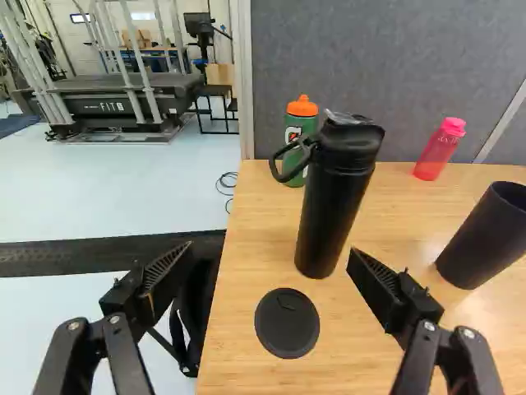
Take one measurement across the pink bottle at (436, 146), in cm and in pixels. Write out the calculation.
Actual size ≈ 6.7 cm
Endpoints: (428, 141), (450, 155)
Apparent size = √((450 − 428)² + (155 − 141)²) = 26 px
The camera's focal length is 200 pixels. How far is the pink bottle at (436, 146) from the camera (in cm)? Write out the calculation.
Depth = focal length × actual size ÷ apparent size = 200 × 6.7 ÷ 26 = 51.5 cm
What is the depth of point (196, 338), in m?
0.619
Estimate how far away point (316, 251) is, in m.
0.284
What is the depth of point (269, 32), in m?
0.471
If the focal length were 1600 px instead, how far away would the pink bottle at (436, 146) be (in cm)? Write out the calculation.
Depth = focal length × actual size ÷ apparent size = 1600 × 6.7 ÷ 26 = 412.3 cm
